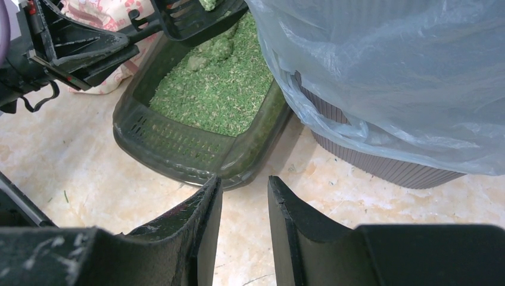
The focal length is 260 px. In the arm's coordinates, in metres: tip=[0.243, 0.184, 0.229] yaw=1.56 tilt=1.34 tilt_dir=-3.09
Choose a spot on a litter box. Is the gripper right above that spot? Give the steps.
Litter box: pixel (188, 153)
Where the gripper would land: (287, 232)
Offset right in the image ≈ -0.114 m
Offset up in the image ≈ 0.092 m
Image right, in the arm's axes = (cos(yaw), sin(yaw)) = (cos(1.56), sin(1.56)) = (0.011, 1.000)
Image up, in the arm's axes = (-sin(yaw), cos(yaw)) = (-1.000, 0.011)
Move = offset right × image right + offset up × image up = -0.114 × (0.011, 1.000) + 0.092 × (-1.000, 0.011) = (-0.093, -0.113) m
Target = tip + move = (0.243, 0.184) + (-0.093, -0.113) = (0.150, 0.071) m
Length of the move = √((-0.093)² + (-0.113)²) = 0.146 m
Lined up (within 0.02 m)? 0.146 ≥ 0.02, so no
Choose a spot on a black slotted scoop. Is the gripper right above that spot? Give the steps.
Black slotted scoop: pixel (193, 25)
Where the gripper would land: (287, 232)
Offset right in the image ≈ -0.080 m
Offset up in the image ≈ 0.218 m
Image right, in the arm's axes = (cos(yaw), sin(yaw)) = (cos(1.56), sin(1.56)) = (0.011, 1.000)
Image up, in the arm's axes = (-sin(yaw), cos(yaw)) = (-1.000, 0.011)
Move = offset right × image right + offset up × image up = -0.080 × (0.011, 1.000) + 0.218 × (-1.000, 0.011) = (-0.219, -0.078) m
Target = tip + move = (0.243, 0.184) + (-0.219, -0.078) = (0.024, 0.106) m
Length of the move = √((-0.219)² + (-0.078)²) = 0.232 m
Lined up (within 0.02 m)? 0.232 ≥ 0.02, so no
